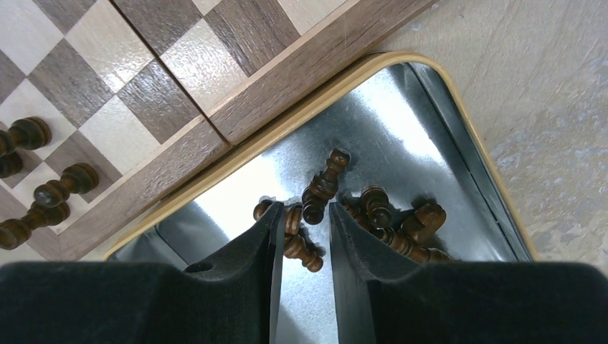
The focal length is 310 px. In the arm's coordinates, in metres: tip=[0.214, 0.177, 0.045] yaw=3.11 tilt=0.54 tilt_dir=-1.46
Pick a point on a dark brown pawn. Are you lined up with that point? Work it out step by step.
Dark brown pawn: at (79, 182)
Going straight down, the gripper lands at: (310, 189)
Error right in the picture ≈ -0.114 m
Error up in the picture ≈ 0.010 m
Picture right, in the arm's axes = (cos(yaw), sin(yaw)) = (cos(3.11), sin(3.11)) = (-1.000, 0.032)
Picture up, in the arm's axes = (-sin(yaw), cos(yaw)) = (-0.032, -1.000)
Move = error right × picture right + error up × picture up = -0.114 × (-1.000, 0.032) + 0.010 × (-0.032, -1.000) = (0.114, -0.014) m
Goal = tip + move = (0.214, 0.177) + (0.114, -0.014) = (0.328, 0.163) m
Distance to move = √(0.114² + (-0.014)²) = 0.115 m
Lined up (within 0.02 m)? 0.115 ≥ 0.02, so no
